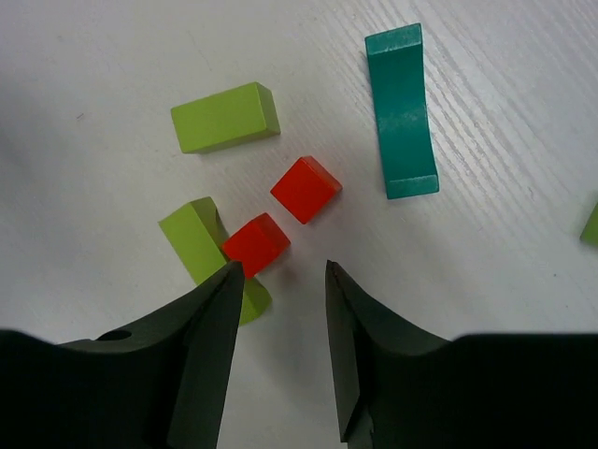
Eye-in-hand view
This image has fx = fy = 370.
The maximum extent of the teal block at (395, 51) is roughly 7.4 cm.
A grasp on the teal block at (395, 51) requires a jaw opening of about 2.4 cm.
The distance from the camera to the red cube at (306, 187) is 18.4 cm.
